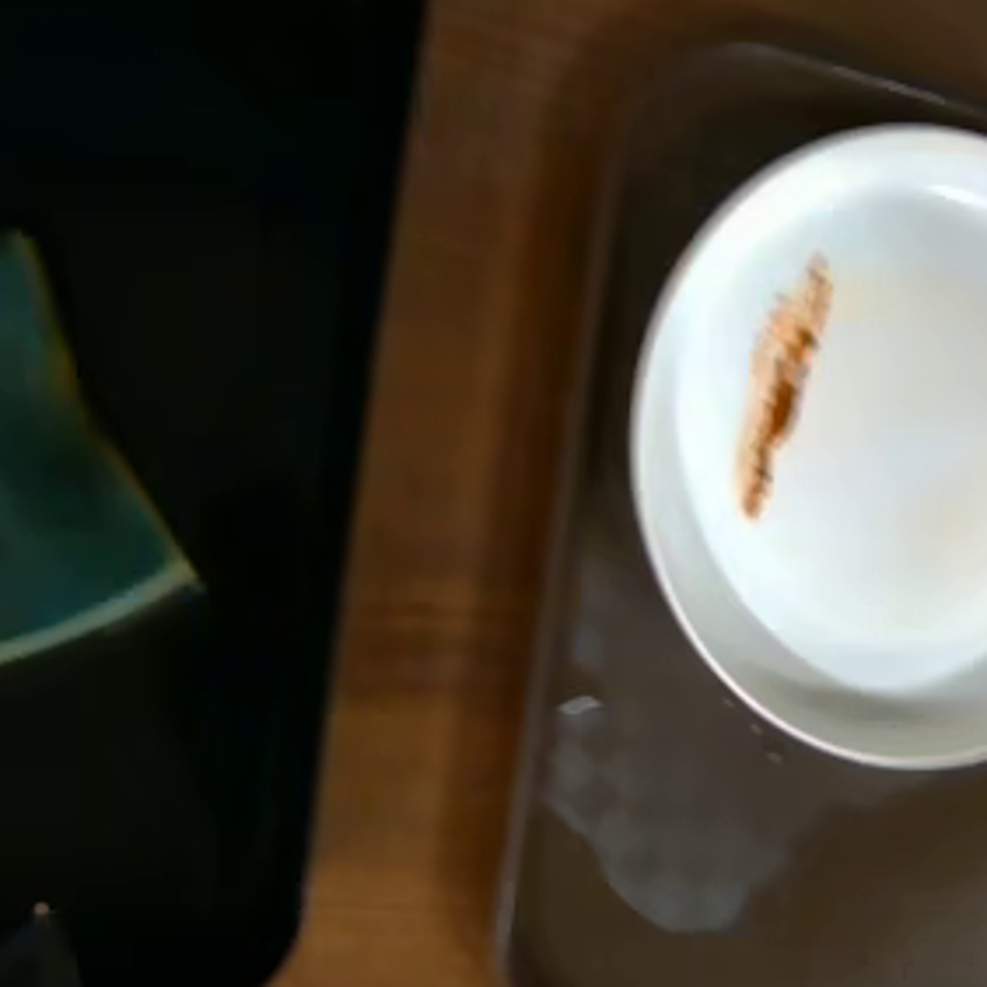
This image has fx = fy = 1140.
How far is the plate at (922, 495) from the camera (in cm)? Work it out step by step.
True size: about 18.8 cm
Edges: (913, 127), (913, 768)
Apparent size = 768 - 127 = 641 px
Depth = focal length * true size / apparent size = 1140 * 18.8 / 641 = 33.4 cm
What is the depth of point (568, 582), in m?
0.327
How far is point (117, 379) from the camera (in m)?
0.290
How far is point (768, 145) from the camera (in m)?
0.338
